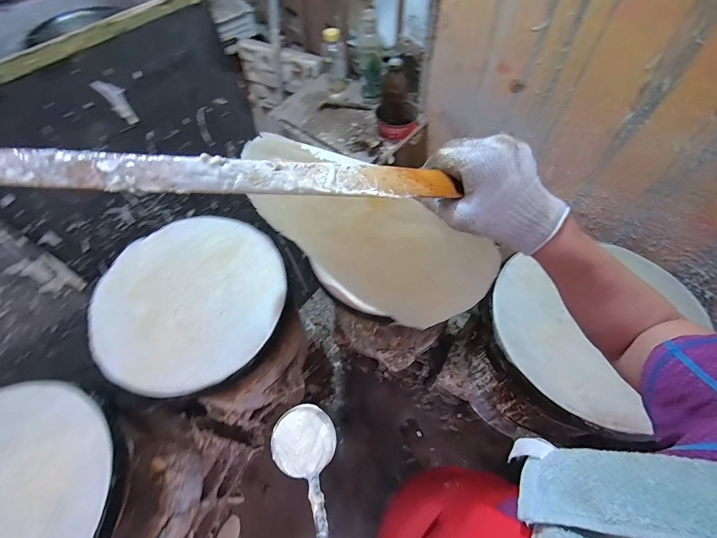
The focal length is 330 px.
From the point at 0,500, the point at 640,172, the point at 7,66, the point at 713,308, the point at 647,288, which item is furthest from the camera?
the point at 713,308

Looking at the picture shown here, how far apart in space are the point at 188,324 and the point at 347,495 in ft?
3.260

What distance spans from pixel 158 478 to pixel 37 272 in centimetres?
50.1

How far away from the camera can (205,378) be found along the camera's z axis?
60.8 cm

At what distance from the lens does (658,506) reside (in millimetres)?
188

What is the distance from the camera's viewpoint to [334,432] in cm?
53.4

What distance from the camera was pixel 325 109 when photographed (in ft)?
3.636

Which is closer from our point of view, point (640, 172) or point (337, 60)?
point (640, 172)

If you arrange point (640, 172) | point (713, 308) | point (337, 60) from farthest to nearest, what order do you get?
1. point (337, 60)
2. point (713, 308)
3. point (640, 172)

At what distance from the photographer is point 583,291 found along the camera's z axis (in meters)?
0.354

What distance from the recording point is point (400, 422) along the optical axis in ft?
4.698

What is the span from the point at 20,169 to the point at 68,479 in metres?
0.618

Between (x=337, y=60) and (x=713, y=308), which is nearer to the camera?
(x=713, y=308)

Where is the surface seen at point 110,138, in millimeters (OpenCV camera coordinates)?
(-544, -285, 730)

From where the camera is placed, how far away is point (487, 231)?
0.314 metres

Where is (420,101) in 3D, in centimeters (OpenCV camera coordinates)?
(19.2, -51.7, 103.0)

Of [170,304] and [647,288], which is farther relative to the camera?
[170,304]

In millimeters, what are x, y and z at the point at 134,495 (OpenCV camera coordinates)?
(-416, 421, 619)

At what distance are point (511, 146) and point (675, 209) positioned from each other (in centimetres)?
68.9

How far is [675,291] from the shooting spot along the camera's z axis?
0.694 meters

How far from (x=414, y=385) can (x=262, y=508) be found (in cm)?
77.3

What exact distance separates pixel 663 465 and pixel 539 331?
1.534 feet

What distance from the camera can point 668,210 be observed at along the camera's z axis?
725 millimetres
